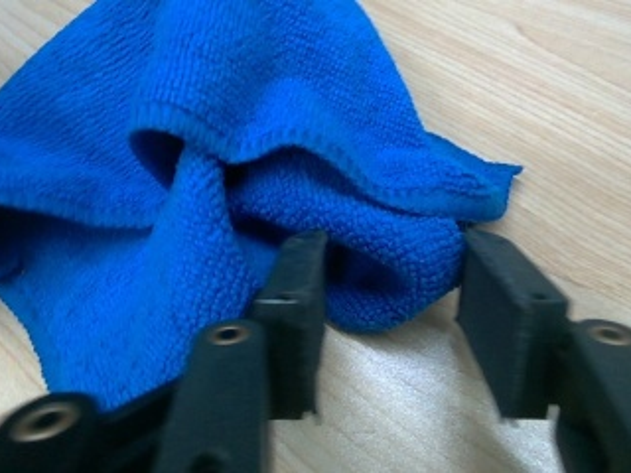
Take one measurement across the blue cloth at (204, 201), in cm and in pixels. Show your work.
Real span ≈ 12.6 cm
Edges: (40, 360), (376, 35)
Apparent span = sqrt((376 - 40)^2 + (360 - 35)^2) = 467 px
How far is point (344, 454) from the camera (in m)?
0.105
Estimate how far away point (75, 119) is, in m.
0.135
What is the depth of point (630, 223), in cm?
13.1
